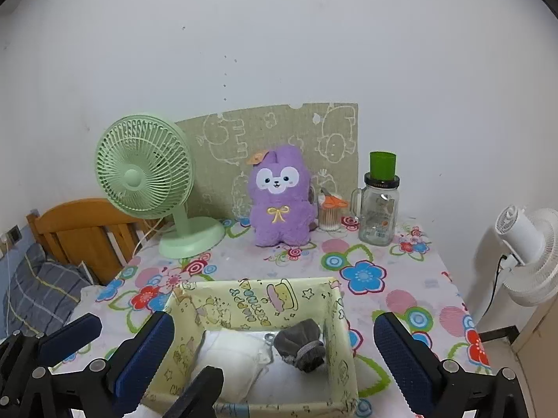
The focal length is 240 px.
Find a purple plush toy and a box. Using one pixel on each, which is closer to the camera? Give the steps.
Purple plush toy: at (282, 214), depth ≈ 48.3 cm
Box: at (246, 304), depth ≈ 28.7 cm
Depths: 28.7 < 48.3
Closer to the camera: box
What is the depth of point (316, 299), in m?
0.278
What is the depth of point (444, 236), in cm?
58.3
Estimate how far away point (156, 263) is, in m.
0.509
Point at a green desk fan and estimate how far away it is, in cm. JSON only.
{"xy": [143, 163], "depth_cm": 35.8}
